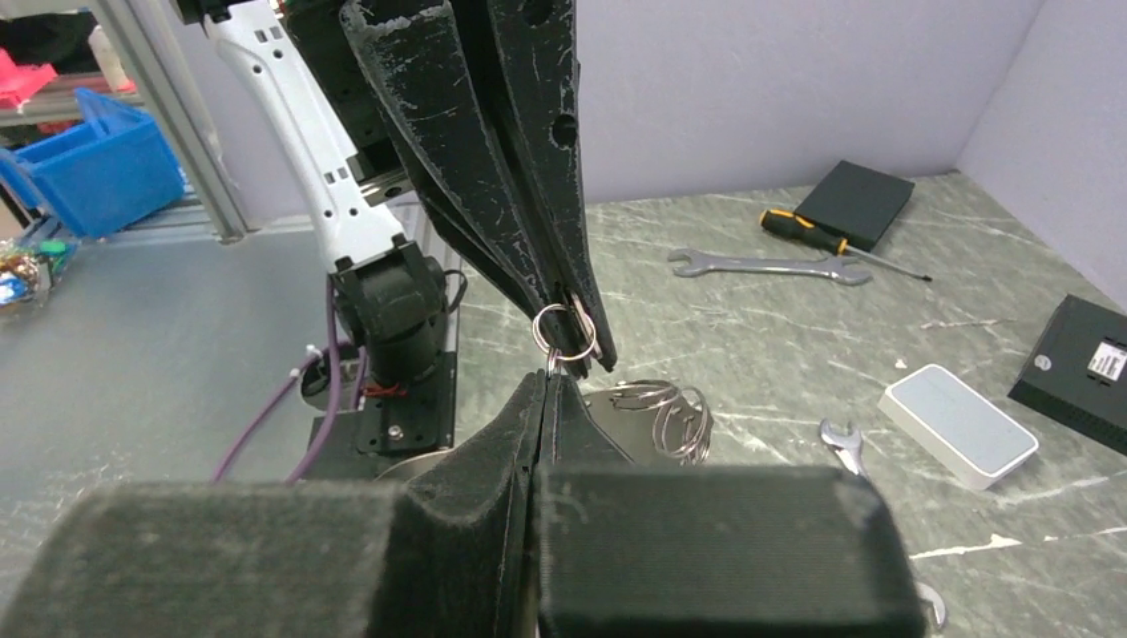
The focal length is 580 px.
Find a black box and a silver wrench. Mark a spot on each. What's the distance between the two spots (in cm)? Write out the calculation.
Black box: at (1070, 384), depth ≈ 50.8 cm
Silver wrench: at (706, 262), depth ≈ 67.7 cm
Difference in the image plane ≈ 31.3 cm
Depth difference = 67.7 − 50.8 = 16.9 cm
Distance = √(difference in the image plane² + depth difference²) = √(31.3² + 16.9²) = 35.6 cm
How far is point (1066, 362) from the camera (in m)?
0.526
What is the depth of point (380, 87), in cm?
12.5
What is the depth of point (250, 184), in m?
0.728
